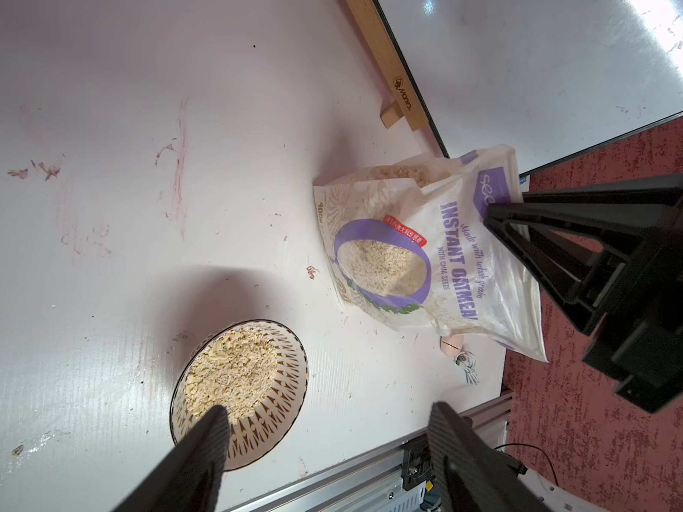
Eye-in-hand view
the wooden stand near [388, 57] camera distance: 30.7 centimetres.
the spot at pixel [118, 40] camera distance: 20.6 centimetres.
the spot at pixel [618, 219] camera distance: 14.8 centimetres.
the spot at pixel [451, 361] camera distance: 54.5 centimetres.
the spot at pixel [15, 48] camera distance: 17.4 centimetres.
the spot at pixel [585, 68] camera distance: 30.0 centimetres.
